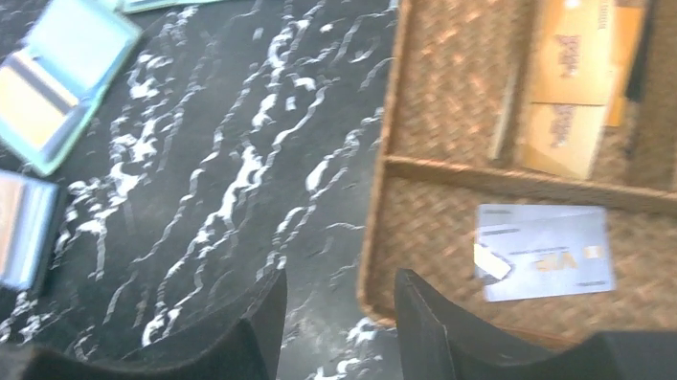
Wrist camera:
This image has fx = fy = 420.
| fingertip distance (the card holder near (38, 100)) | 37 cm |
